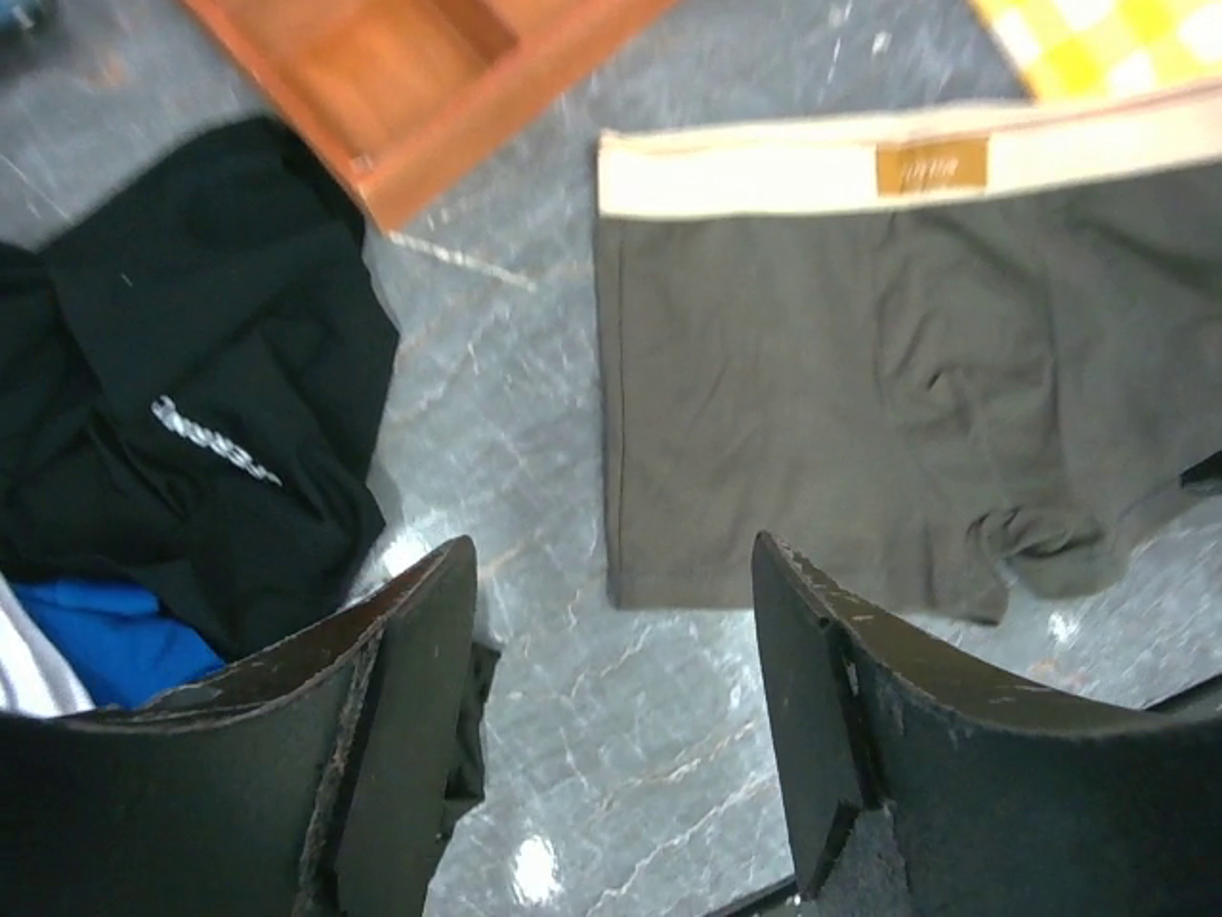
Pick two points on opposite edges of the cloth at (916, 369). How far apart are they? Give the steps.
Real size ≈ 23.6 cm
Opposite edges: (907, 115), (925, 608)
Size in pixels = √((925 - 907)² + (608 - 115)²) = 493 px
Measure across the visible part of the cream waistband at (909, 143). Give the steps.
Real size ≈ 4.6 cm
Opposite edges: (907, 111), (915, 205)
Size in pixels = √((915 - 907)² + (205 - 111)²) = 94 px
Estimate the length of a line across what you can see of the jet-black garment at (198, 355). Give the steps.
Real size ≈ 20.3 cm
Opposite edges: (198, 138), (198, 629)
Size in pixels = 629 - 138 = 491 px
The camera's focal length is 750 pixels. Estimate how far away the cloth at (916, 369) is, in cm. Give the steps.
Distance from the camera = focal length · real size / size in pixels = 750 · 23.6 / 493 = 35.9 cm
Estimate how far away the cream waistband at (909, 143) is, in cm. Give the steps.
Distance from the camera = focal length · real size / size in pixels = 750 · 4.6 / 94 = 36.7 cm
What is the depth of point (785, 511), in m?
0.344
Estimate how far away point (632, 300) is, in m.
0.340
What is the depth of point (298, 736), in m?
0.069
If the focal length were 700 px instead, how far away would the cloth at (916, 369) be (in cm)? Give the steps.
Distance from the camera = focal length · real size / size in pixels = 700 · 23.6 / 493 = 33.5 cm
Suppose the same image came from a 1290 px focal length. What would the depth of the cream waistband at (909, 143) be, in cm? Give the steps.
Distance from the camera = focal length · real size / size in pixels = 1290 · 4.6 / 94 = 63.1 cm
